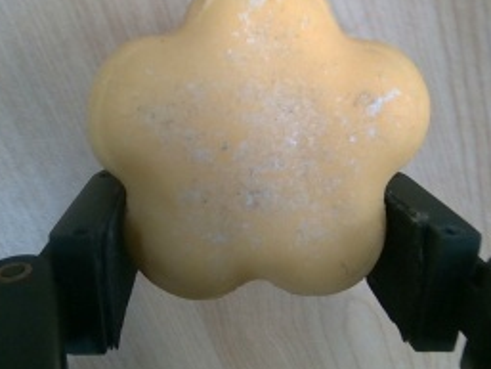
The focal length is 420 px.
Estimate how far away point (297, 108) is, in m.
0.070
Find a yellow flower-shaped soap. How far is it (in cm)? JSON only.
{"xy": [258, 113], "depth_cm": 6.9}
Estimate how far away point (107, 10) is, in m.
0.106
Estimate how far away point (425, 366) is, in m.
0.139
